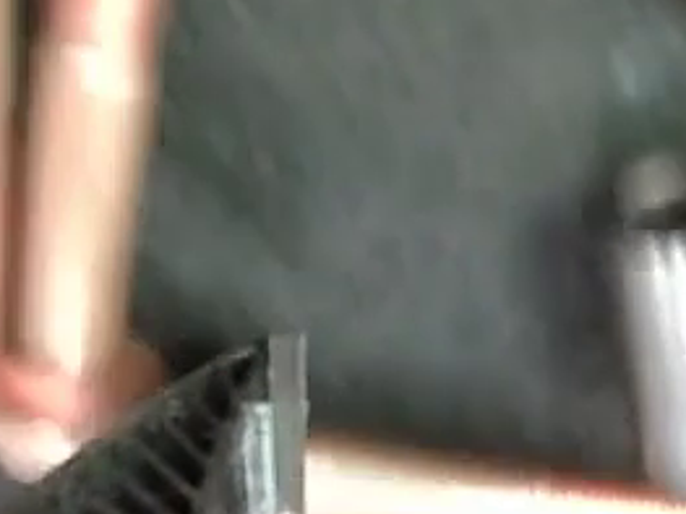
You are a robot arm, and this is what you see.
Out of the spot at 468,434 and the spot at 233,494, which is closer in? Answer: The spot at 233,494
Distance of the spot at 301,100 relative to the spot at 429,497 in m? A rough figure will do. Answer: Roughly 0.05 m
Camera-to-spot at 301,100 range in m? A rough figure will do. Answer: Roughly 0.13 m
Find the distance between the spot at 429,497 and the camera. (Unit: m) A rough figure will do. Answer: Roughly 0.15 m
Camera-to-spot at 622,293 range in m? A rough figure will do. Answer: Roughly 0.14 m
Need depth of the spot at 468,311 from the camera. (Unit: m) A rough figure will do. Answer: Roughly 0.14 m
